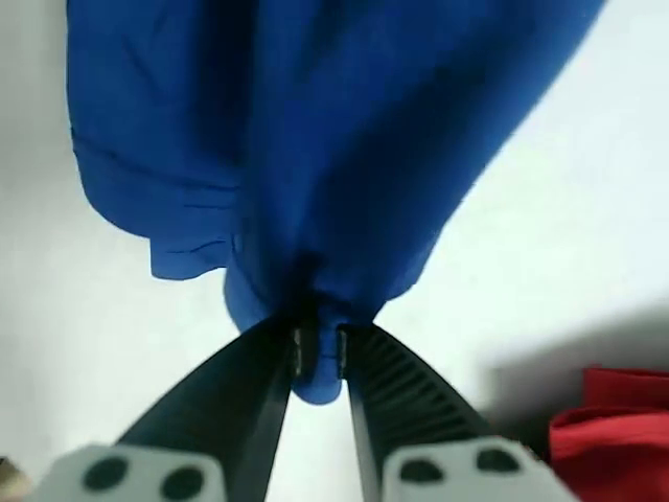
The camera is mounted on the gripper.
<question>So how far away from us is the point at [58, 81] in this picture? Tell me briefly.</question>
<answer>15.1 centimeters from the camera.</answer>
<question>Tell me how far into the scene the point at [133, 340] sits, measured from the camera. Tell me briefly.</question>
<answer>That's 18.6 centimeters.</answer>
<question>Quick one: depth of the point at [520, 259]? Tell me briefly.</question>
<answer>17.8 centimeters from the camera.</answer>
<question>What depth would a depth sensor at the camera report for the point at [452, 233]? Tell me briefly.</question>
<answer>Depth: 17.3 centimeters.</answer>
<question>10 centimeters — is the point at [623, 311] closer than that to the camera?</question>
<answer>No.</answer>
